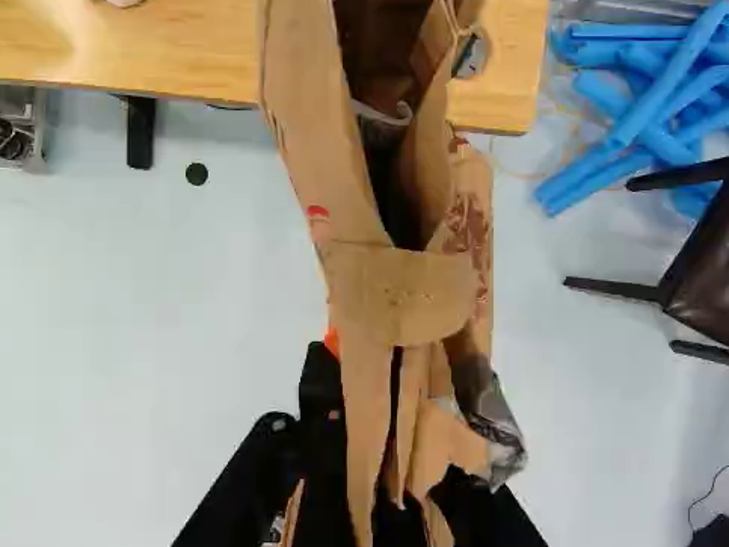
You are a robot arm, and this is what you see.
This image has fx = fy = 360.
The scene depth at the surface at (x=298, y=287) is 3.9 feet.
The surface at (x=328, y=540) has a depth from the camera of 0.3 feet.
The surface at (x=676, y=12) is at a depth of 3.5 feet.
